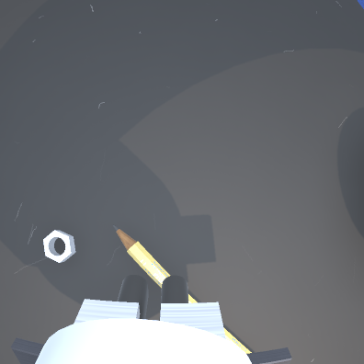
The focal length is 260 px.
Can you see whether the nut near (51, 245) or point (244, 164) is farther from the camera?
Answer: point (244, 164)
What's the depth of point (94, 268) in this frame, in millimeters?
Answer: roughly 135 millimeters
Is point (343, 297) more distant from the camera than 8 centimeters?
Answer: yes
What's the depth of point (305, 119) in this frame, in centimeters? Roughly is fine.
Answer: roughly 17 centimeters
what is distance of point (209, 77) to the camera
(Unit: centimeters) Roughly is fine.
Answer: roughly 17 centimeters
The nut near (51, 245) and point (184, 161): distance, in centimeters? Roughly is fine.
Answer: roughly 9 centimeters
